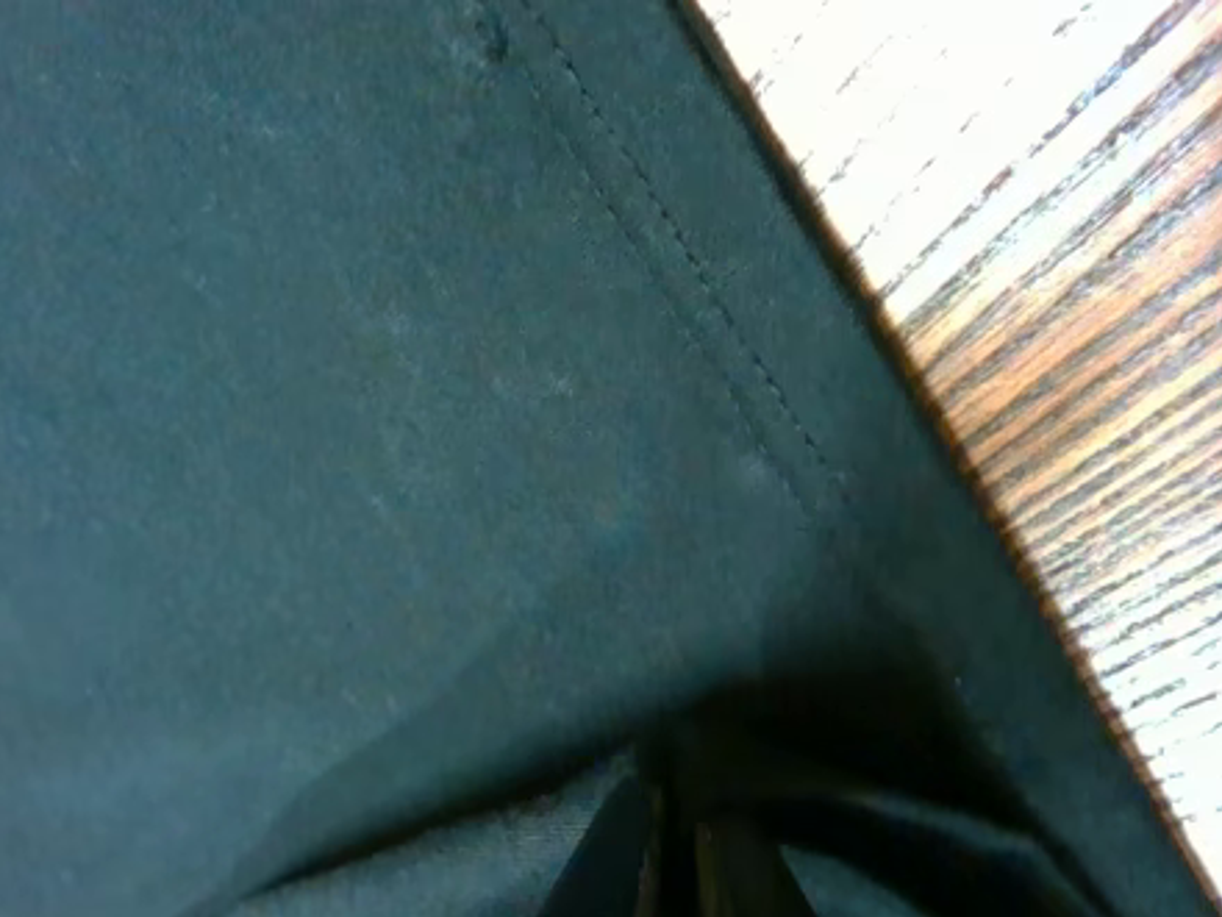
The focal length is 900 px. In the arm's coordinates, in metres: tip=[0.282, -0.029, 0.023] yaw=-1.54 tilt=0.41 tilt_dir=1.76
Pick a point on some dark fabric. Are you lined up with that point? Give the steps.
Dark fabric: at (365, 443)
Going straight down, the gripper lands at: (769, 655)
Gap right in the picture ≈ -0.068 m
Gap up in the picture ≈ 0.017 m
Picture right, in the arm's axes = (cos(yaw), sin(yaw)) = (cos(-1.54), sin(-1.54)) = (0.031, -1.000)
Picture up, in the arm's axes = (-sin(yaw), cos(yaw)) = (1.000, 0.031)
Move = gap right * picture right + gap up * picture up = -0.068 * (0.031, -1.000) + 0.017 * (1.000, 0.031) = (0.015, 0.069) m
Target = tip + move = (0.282, -0.029) + (0.015, 0.069) = (0.297, 0.040) m
Length of the move = sqrt(0.015^2 + 0.069^2) = 0.071 m
Lined up (within 0.02 m)? 0.071 >= 0.02, so no
